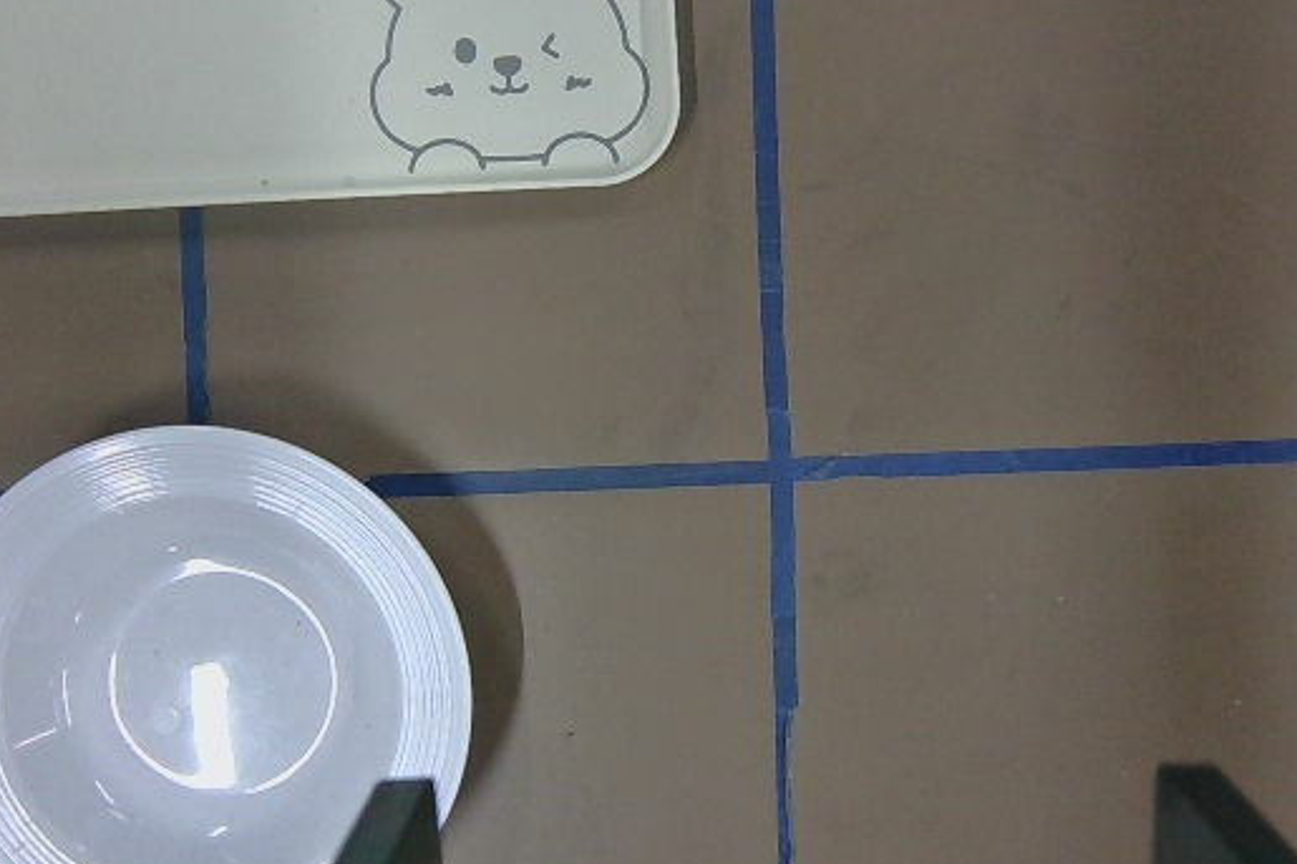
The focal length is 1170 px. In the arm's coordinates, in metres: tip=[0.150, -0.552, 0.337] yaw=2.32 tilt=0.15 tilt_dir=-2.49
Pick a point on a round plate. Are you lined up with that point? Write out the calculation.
Round plate: pixel (190, 638)
Spot straight below the gripper: (725, 540)
Error right in the picture ≈ -0.226 m
Error up in the picture ≈ -0.034 m
Picture right, in the arm's axes = (cos(yaw), sin(yaw)) = (cos(2.32), sin(2.32)) = (-0.681, 0.732)
Picture up, in the arm's axes = (-sin(yaw), cos(yaw)) = (-0.732, -0.681)
Move = error right * picture right + error up * picture up = -0.226 * (-0.681, 0.732) + (-0.034) * (-0.732, -0.681) = (0.179, -0.142) m
Target = tip + move = (0.150, -0.552) + (0.179, -0.142) = (0.329, -0.694) m
Distance to move = sqrt(0.179^2 + (-0.142)^2) = 0.228 m
Lined up (within 0.02 m)? 0.228 >= 0.02, so no
